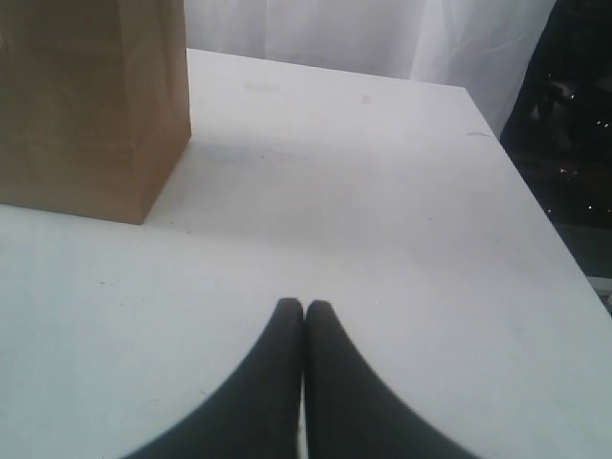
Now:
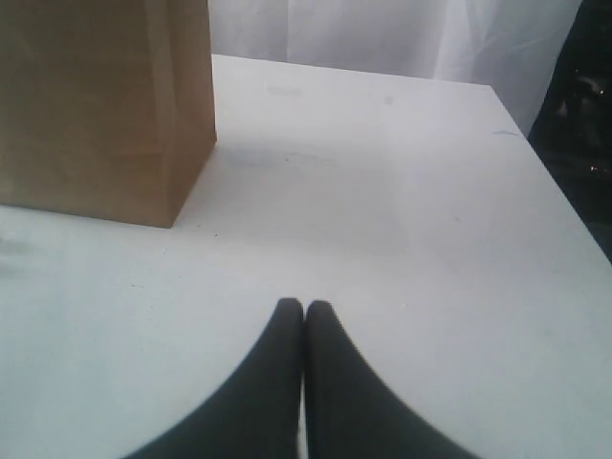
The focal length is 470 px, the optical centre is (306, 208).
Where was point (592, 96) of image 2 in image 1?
[563, 100]
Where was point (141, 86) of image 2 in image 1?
[112, 78]
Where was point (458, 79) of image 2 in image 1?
[434, 80]
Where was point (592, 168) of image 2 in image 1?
[562, 171]
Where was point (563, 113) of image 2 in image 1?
[536, 116]
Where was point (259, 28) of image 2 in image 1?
[236, 23]
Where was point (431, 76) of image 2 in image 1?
[408, 77]
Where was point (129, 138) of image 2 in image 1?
[99, 131]
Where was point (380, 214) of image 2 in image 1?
[355, 213]
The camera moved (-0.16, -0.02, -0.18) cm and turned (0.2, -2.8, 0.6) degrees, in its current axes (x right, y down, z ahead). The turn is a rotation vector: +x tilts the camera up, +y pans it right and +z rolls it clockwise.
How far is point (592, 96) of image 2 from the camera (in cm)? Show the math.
In image 1: (563, 100)
Lens distortion: small
Without the rotation = (563, 100) rotated by (-0.2, 2.8, -0.6) degrees = (592, 96)
Shift in x = 592 - 592 = 0 px, too small to triangulate
Depth by eye ≈ 194.1 cm
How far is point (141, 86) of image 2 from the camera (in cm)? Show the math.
In image 1: (112, 78)
Lens distortion: small
Without the rotation = (112, 78) rotated by (-0.2, 2.8, -0.6) degrees = (137, 84)
Shift in x = 137 - 141 = -4 px, too small to triangulate
Depth by eye ≈ 31.3 cm
